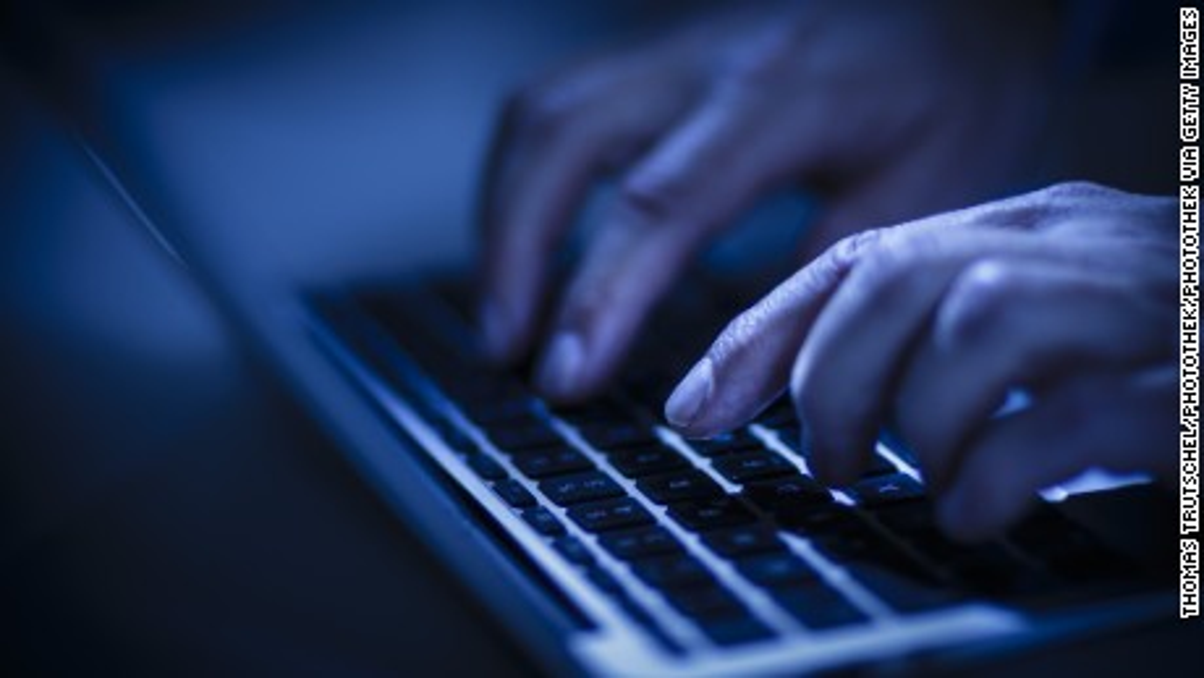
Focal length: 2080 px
<question>What's the distance to the laptop keyboard at (697, 498) from the camera position?</question>
<answer>Roughly 19.9 inches.</answer>
<question>What depth would a depth sensor at the camera report for the spot at pixel (1155, 409)?</question>
<answer>Depth: 18.2 inches.</answer>
<question>Quick one: depth of the spot at pixel (718, 579)?</question>
<answer>That's 18.1 inches.</answer>
